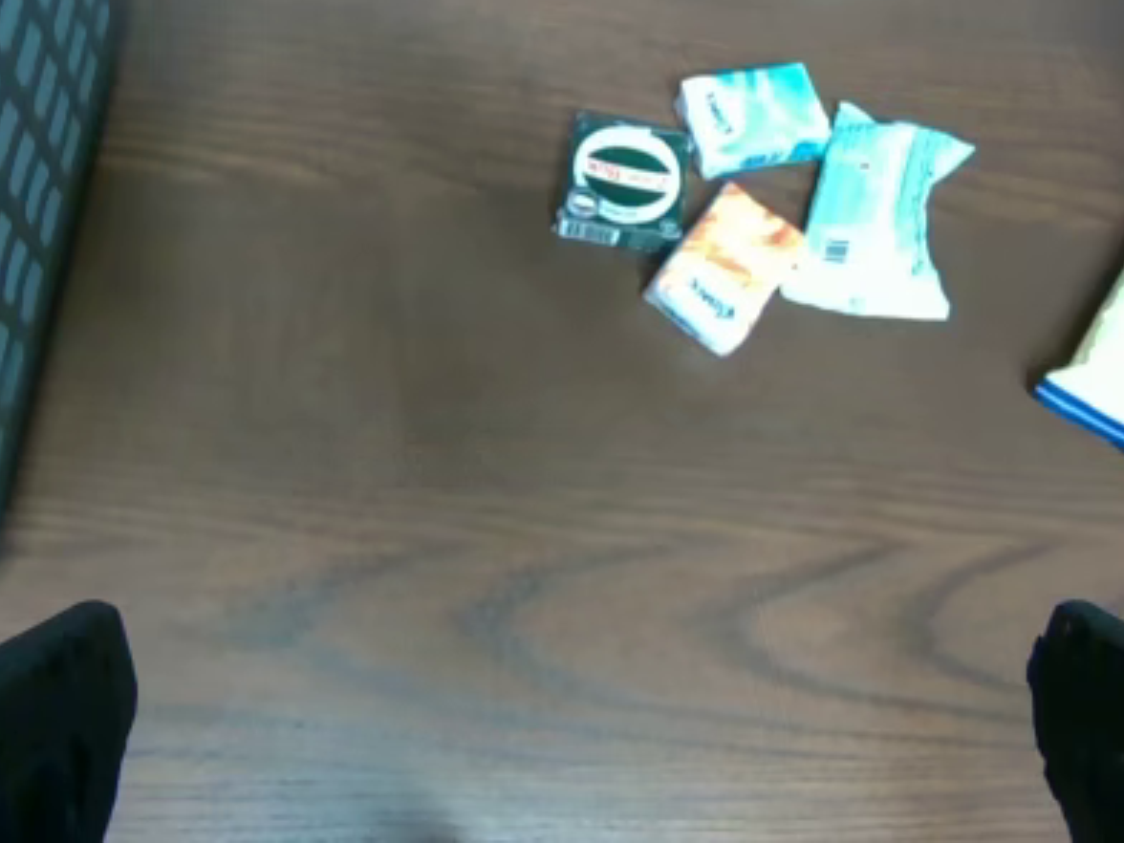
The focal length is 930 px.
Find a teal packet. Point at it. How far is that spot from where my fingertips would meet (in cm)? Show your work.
Where the fingertips would meet: at (566, 658), depth ≈ 9.5 cm
Teal packet: at (620, 202), depth ≈ 47.5 cm
Forward = object depth − fingertip depth = 47.5 − 9.5 = 38.0 cm
Right of the fingertips ≈ 2.4 cm
Down from the fingertips ≈ -9.8 cm
Distance = √(forward² + right² + down²) = √(38.0² + 2.4² + (-9.8)²) = 39.3 cm
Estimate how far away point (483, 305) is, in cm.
47.1
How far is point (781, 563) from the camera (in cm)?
44.7
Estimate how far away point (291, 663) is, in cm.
40.3
